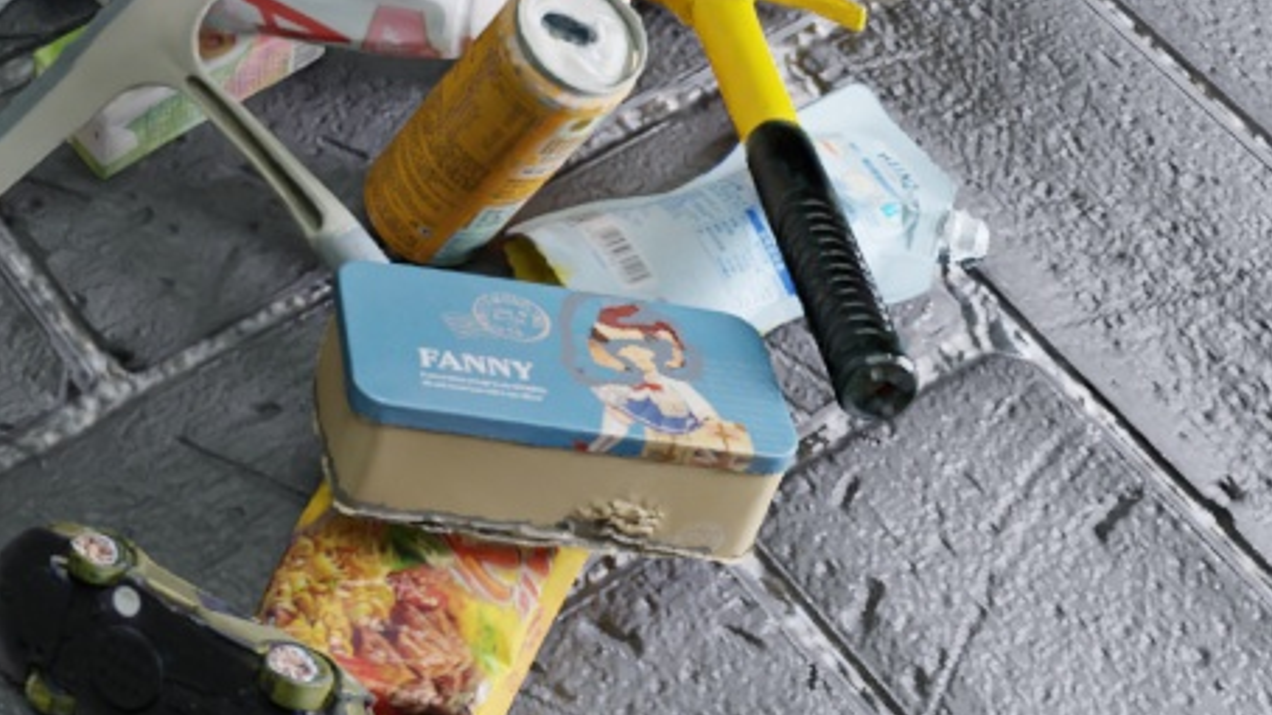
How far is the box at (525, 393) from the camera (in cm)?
94.5
